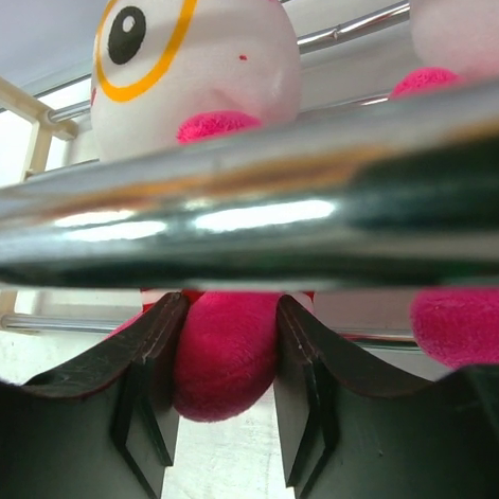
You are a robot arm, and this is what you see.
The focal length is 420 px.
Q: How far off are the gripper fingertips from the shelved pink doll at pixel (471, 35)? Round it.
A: Looks like 11 centimeters.
